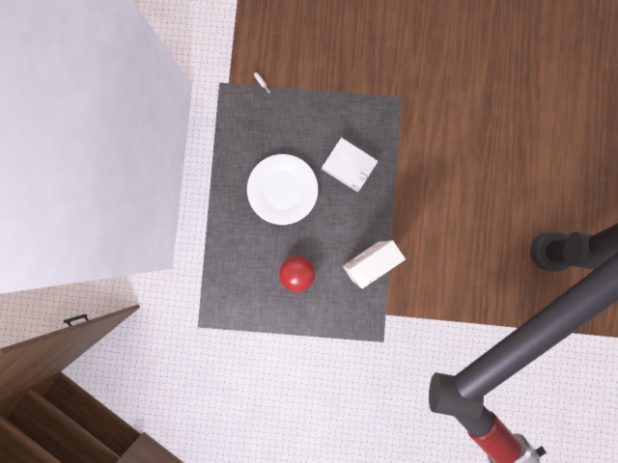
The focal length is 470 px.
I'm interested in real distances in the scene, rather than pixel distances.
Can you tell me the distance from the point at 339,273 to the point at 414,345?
3.321 feet

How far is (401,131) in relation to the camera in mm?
977

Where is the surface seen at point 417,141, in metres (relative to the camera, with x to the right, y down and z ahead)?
(0.226, -0.187, 0.976)

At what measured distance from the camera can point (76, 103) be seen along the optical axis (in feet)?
3.33

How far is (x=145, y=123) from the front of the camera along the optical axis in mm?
1420

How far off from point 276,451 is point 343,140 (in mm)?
1377

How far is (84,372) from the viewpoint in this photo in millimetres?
1841

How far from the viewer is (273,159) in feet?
3.15

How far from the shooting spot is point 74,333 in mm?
1375

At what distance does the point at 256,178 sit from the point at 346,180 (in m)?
0.18

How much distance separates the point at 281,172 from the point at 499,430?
1.991 ft

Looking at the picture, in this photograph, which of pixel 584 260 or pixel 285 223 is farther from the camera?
pixel 285 223

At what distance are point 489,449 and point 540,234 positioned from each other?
44.6cm

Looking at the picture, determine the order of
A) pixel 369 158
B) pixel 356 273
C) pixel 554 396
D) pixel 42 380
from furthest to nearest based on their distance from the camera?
pixel 554 396 → pixel 42 380 → pixel 369 158 → pixel 356 273

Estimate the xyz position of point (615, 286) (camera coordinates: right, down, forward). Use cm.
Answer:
(38.8, 7.0, 59.5)

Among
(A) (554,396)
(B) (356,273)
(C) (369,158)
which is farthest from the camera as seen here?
(A) (554,396)

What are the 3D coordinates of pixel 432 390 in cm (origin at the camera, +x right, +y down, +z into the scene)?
(19.4, 25.1, 74.2)

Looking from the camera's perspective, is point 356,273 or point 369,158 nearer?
point 356,273

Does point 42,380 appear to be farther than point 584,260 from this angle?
Yes

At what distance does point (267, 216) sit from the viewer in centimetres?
95.6

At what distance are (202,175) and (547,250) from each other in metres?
1.32

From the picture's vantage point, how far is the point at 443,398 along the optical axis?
700 mm

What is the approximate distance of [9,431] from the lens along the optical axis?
4.651ft
